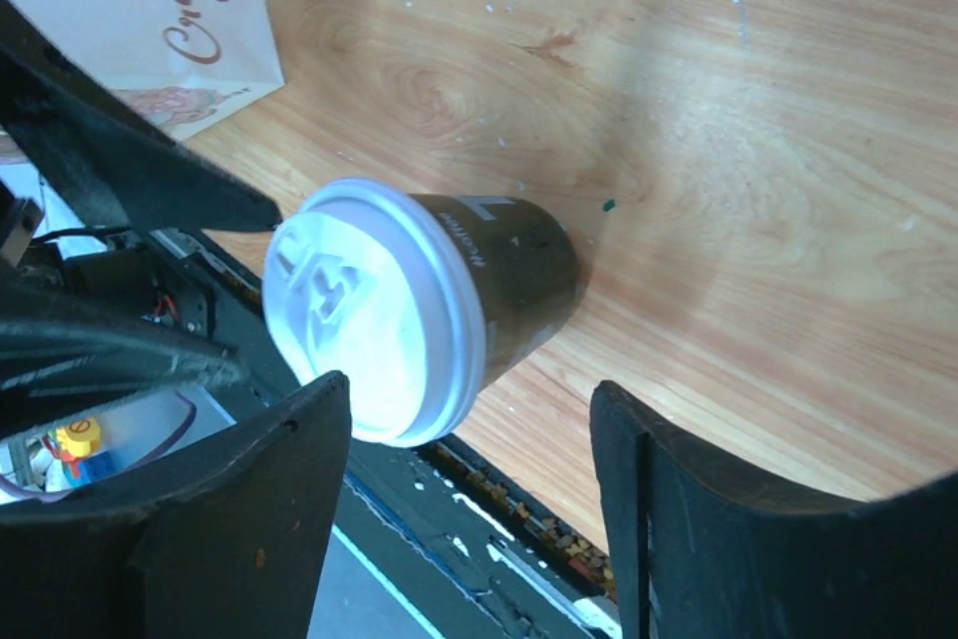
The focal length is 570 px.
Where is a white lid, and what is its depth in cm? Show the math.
Position in the image: (370, 296)
Edges: (290, 218), (468, 407)
Apparent size = √((468 - 290)² + (407 - 218)²) = 260 px
True size ≈ 8.2 cm
Depth = focal length × true size / apparent size = 570 × 8.2 / 260 = 18.0 cm
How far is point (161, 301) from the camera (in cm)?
50.4
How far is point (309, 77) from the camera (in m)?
0.325
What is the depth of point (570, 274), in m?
0.235
